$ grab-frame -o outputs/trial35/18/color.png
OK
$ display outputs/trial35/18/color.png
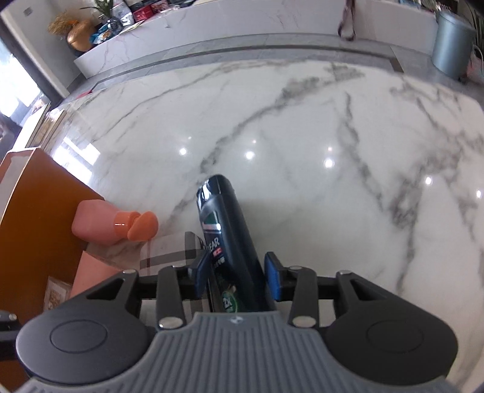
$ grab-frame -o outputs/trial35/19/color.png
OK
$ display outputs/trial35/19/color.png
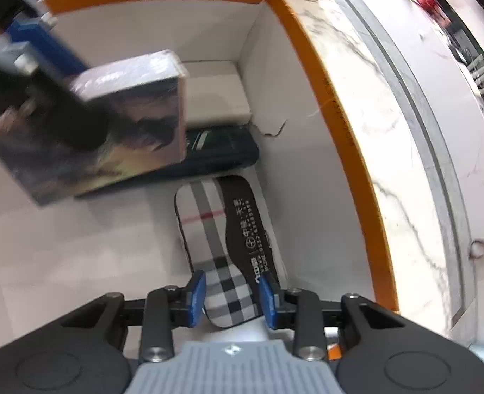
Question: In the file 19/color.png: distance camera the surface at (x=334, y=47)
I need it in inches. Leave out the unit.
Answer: 12.1

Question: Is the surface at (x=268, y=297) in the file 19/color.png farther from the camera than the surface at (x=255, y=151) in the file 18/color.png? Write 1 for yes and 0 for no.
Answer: 0

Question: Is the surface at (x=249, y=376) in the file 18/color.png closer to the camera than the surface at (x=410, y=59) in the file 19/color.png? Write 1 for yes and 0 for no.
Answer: 1

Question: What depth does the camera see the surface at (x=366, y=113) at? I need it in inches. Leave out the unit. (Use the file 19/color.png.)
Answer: 11.4

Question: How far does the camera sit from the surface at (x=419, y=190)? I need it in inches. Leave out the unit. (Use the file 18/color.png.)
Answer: 6.8

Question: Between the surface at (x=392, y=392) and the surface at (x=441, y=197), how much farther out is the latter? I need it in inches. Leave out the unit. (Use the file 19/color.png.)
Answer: 40.4

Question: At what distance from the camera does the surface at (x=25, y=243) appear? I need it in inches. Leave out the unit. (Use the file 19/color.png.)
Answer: 6.2

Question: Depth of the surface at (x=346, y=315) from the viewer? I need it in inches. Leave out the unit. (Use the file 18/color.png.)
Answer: 2.3

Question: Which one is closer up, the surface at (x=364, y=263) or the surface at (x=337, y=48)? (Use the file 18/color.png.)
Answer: surface at (x=364, y=263)

